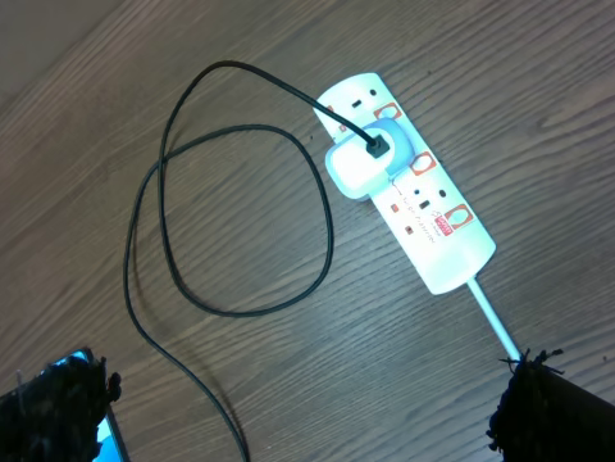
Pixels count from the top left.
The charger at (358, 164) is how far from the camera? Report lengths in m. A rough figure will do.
approximately 0.34 meters
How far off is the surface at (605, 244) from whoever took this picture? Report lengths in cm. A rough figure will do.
approximately 33 centimeters
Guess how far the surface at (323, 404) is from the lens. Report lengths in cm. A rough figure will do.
approximately 39 centimeters
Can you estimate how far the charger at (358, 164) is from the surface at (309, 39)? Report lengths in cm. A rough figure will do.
approximately 16 centimeters
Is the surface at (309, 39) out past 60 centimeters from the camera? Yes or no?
no
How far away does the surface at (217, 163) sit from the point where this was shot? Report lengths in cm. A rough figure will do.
approximately 44 centimeters
